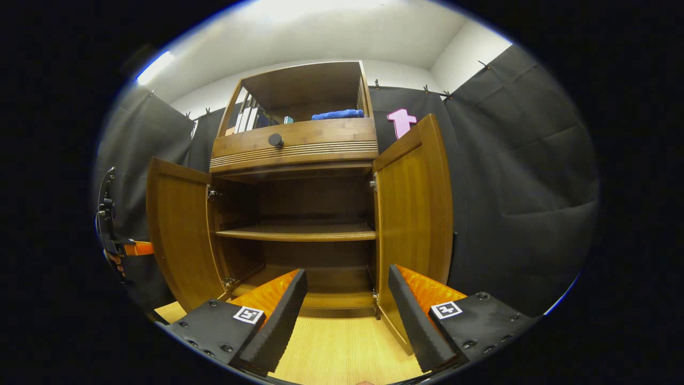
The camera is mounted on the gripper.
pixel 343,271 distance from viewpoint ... 32 inches
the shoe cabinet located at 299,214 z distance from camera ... 33 inches
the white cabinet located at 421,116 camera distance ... Not in view
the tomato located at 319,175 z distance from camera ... No tomato in view
